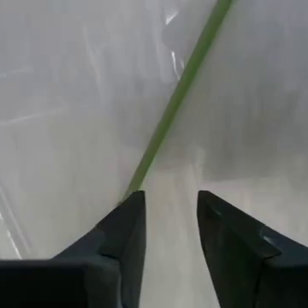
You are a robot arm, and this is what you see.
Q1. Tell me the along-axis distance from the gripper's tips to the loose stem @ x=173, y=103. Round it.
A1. Approximately 2 cm.

